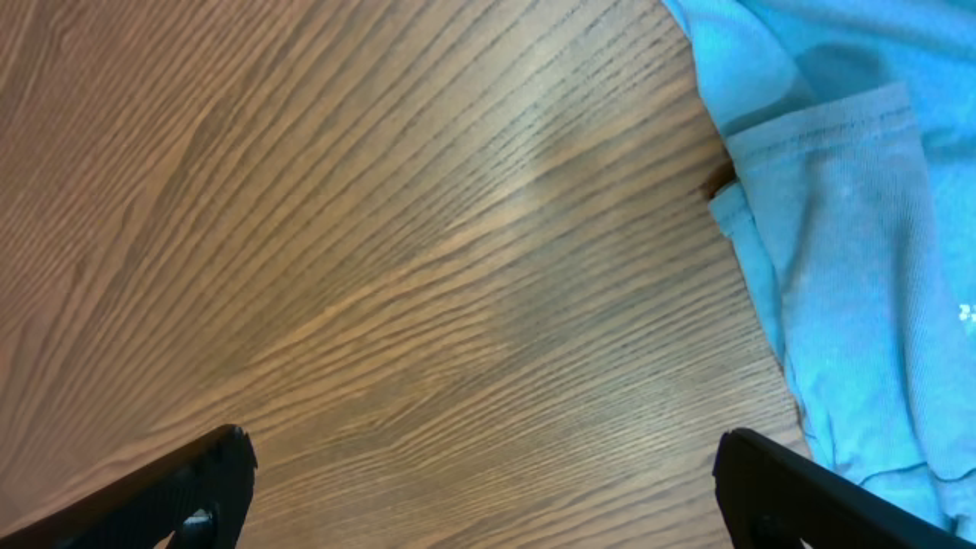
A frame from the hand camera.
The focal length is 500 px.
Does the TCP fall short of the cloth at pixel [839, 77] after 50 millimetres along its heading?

yes

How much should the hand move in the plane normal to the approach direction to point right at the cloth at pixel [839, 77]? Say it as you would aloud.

right: one hundred twenty-five millimetres, up: sixty-two millimetres

